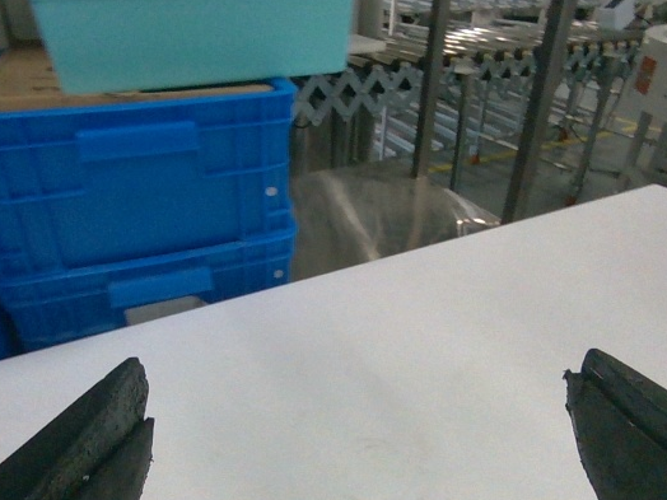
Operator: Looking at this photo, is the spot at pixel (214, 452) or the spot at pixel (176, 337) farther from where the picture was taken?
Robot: The spot at pixel (176, 337) is further.
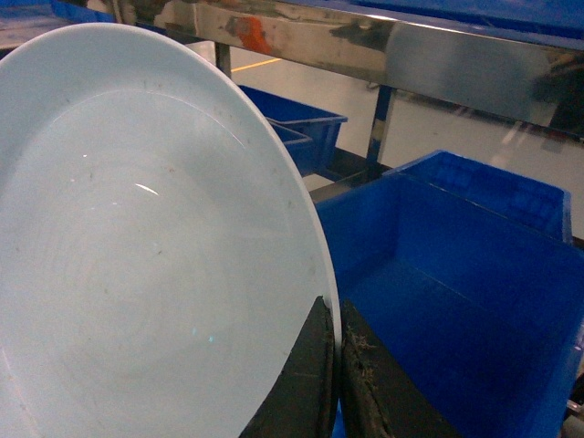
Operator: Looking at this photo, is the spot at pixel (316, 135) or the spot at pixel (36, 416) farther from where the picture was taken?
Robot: The spot at pixel (316, 135) is further.
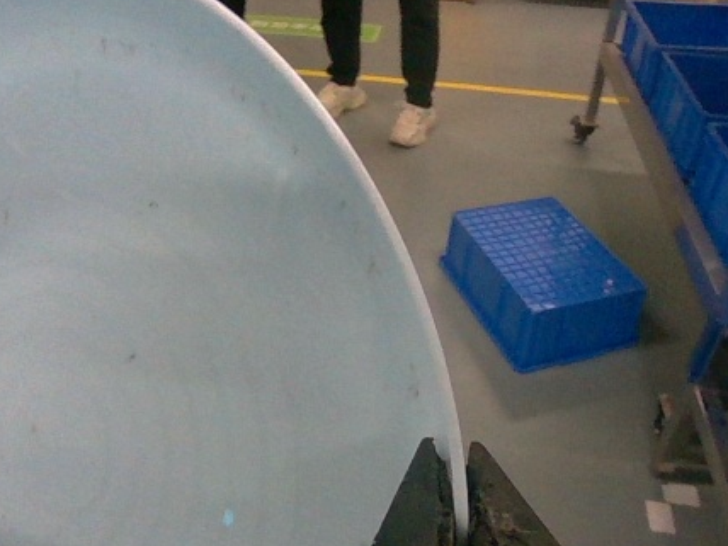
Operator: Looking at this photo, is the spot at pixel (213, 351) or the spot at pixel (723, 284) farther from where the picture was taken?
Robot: The spot at pixel (723, 284) is further.
